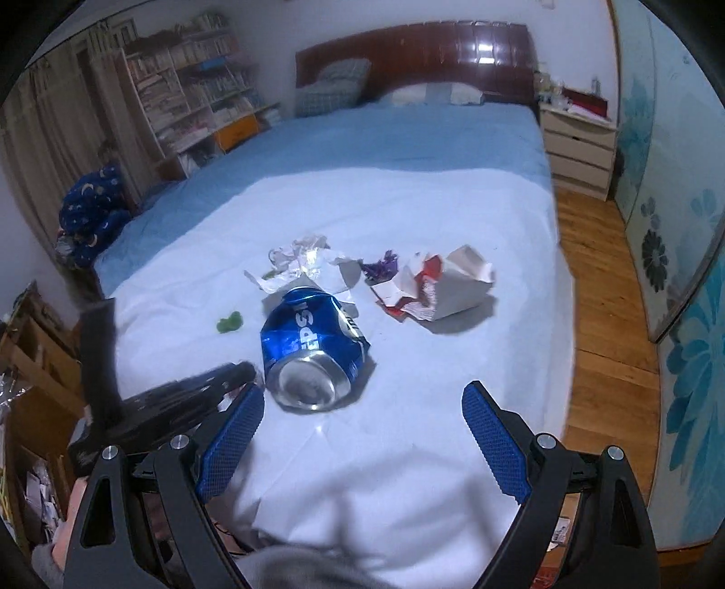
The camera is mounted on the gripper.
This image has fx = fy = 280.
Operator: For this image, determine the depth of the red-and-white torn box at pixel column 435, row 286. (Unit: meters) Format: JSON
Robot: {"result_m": 0.264}
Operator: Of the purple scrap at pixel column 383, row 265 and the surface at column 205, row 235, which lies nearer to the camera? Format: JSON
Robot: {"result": "purple scrap at pixel column 383, row 265"}
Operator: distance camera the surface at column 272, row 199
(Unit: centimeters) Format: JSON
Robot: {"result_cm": 69.3}
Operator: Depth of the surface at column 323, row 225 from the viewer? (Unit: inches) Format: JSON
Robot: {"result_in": 20.2}
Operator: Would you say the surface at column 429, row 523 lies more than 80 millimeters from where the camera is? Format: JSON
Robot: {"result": true}
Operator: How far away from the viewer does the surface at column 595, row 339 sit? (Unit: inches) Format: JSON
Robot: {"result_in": 29.0}
